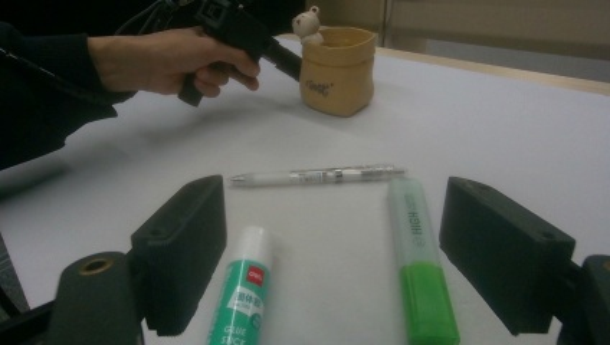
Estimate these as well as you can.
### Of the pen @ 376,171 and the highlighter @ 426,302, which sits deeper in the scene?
the pen

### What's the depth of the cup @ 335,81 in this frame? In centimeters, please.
32.6 centimeters

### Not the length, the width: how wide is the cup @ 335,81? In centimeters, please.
7.6 centimeters

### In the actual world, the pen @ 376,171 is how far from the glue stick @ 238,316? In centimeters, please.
16.4 centimeters

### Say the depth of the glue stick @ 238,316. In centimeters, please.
15.1 centimeters

